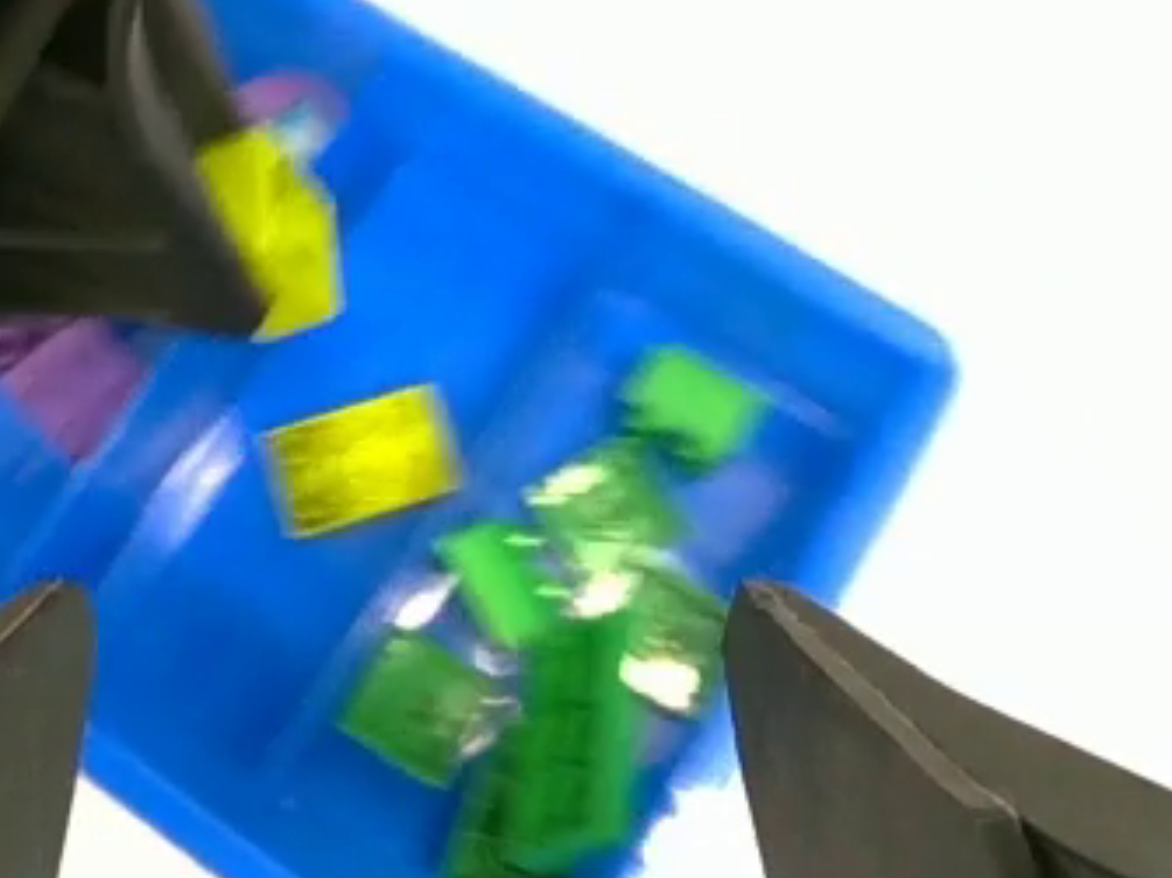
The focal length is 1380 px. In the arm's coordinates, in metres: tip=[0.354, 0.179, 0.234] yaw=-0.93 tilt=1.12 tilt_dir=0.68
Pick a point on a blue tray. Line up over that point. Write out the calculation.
Blue tray: at (519, 257)
Going straight down, the gripper lands at: (480, 718)
Error right in the picture ~ 0.014 m
Error up in the picture ~ 0.137 m
Picture right, in the arm's axes = (cos(yaw), sin(yaw)) = (cos(-0.93), sin(-0.93)) = (0.598, -0.802)
Picture up, in the arm's axes = (-sin(yaw), cos(yaw)) = (0.802, 0.598)
Move = error right * picture right + error up * picture up = 0.014 * (0.598, -0.802) + 0.137 * (0.802, 0.598) = (0.118, 0.071) m
Goal = tip + move = (0.354, 0.179) + (0.118, 0.071) = (0.472, 0.250) m
Distance to move = sqrt(0.118**2 + 0.071**2) = 0.138 m
Already lined up (within 0.02 m)? 0.138 >= 0.02, so no
